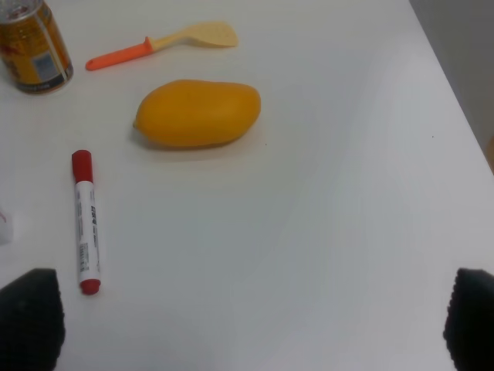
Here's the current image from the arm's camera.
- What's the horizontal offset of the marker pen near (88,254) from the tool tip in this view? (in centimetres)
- 13.2 centimeters left.
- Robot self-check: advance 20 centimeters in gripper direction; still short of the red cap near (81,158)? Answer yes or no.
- Yes.
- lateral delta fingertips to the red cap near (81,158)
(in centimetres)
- 15.2 centimeters left.
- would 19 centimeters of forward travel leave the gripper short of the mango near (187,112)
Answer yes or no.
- Yes.
